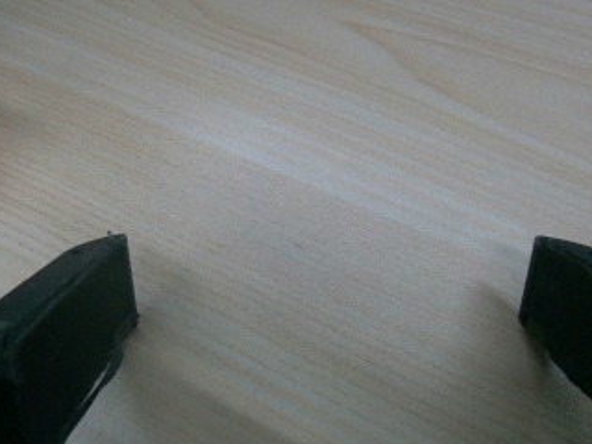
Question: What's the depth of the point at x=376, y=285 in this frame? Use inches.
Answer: Approximately 4 inches

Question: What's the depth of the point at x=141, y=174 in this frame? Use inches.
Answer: Approximately 5 inches

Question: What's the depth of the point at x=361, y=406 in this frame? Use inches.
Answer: Approximately 4 inches

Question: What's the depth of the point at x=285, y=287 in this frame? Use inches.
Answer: Approximately 4 inches

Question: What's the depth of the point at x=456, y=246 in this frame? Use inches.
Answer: Approximately 4 inches

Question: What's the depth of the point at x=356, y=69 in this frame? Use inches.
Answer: Approximately 5 inches

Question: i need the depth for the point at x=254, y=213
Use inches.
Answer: Approximately 4 inches

